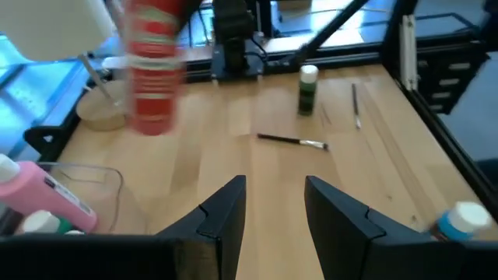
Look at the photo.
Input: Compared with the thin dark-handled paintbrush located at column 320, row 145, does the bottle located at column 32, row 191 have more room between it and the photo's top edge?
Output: Yes.
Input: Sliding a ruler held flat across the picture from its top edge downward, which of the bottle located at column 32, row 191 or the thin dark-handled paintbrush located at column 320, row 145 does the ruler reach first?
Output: The thin dark-handled paintbrush.
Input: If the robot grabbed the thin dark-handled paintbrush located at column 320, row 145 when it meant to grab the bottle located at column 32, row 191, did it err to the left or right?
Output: Right.
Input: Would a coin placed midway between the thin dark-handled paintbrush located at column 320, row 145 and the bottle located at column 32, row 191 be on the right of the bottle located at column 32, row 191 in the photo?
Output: Yes.
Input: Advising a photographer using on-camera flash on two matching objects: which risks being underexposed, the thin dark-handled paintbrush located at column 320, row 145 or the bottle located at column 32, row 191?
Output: The thin dark-handled paintbrush.
